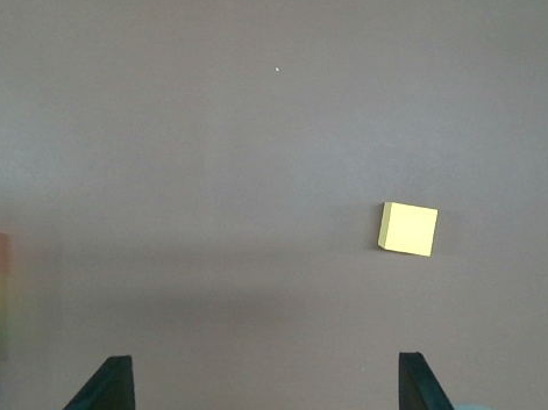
Tell me the distance from the camera to the spot at (185, 300). A rough figure will do. Tell me briefly.
Answer: The camera is 67 cm from the spot at (185, 300).
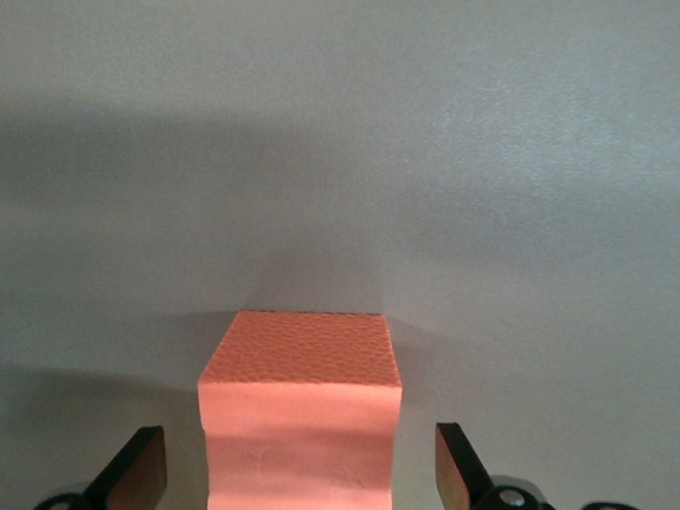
Tell me the distance from the camera to the spot at (581, 239). A rough figure will do. Tell me briefly.
Answer: The camera is 18 cm from the spot at (581, 239).
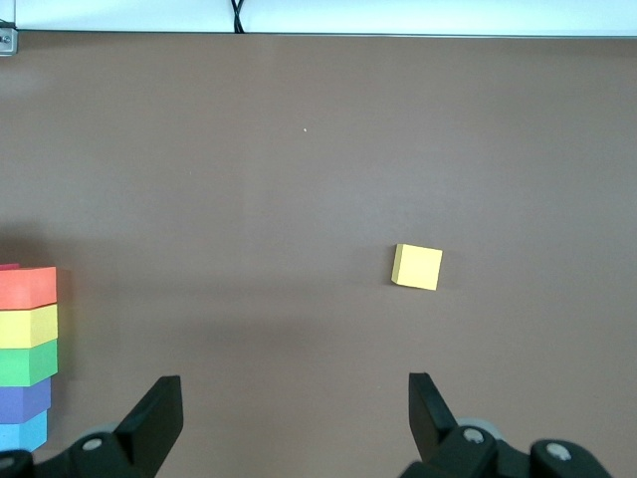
Tell me the distance from the camera to the spot at (422, 29). A rough figure will do. Tell me briefly.
Answer: The camera is 63 cm from the spot at (422, 29).
